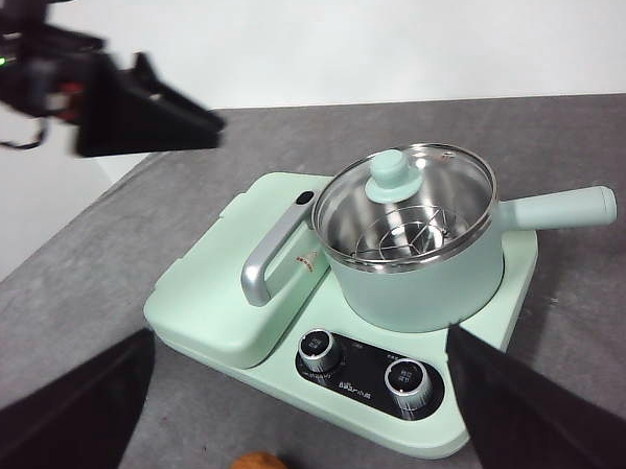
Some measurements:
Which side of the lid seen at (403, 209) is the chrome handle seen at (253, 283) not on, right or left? Right
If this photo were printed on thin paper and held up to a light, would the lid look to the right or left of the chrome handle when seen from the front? Right
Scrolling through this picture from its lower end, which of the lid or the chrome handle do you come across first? The chrome handle
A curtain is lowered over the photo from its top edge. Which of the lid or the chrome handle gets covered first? The lid
